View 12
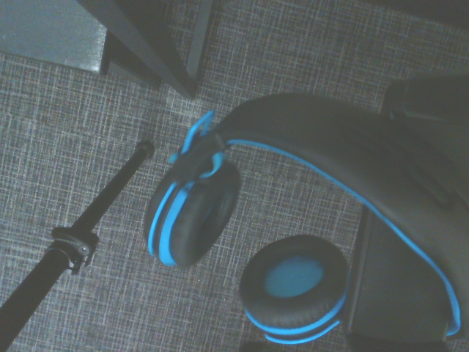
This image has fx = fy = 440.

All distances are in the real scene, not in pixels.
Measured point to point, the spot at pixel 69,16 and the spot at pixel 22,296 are 21.8 centimeters apart.
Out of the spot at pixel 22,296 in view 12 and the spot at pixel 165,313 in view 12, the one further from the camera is the spot at pixel 165,313 in view 12.
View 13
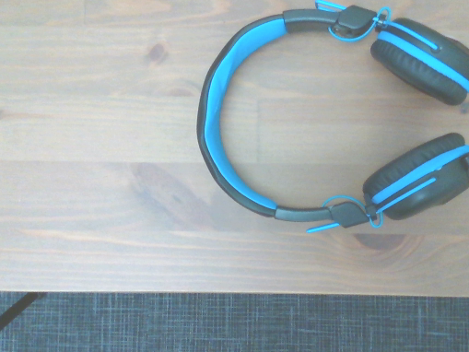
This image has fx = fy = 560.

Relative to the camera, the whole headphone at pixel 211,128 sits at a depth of 35.1 centimeters.
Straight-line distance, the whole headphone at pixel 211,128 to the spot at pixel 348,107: 9.6 centimeters.
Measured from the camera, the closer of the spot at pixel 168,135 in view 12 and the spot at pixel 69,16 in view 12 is the spot at pixel 69,16 in view 12.
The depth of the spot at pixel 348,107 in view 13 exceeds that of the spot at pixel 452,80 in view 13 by 6.0 centimeters.
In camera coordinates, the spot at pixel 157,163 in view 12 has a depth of 80.0 centimeters.
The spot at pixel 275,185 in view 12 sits 82.0 centimeters from the camera.
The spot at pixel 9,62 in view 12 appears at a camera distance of 76.2 centimeters.
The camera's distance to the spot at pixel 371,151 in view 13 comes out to 37.4 centimeters.
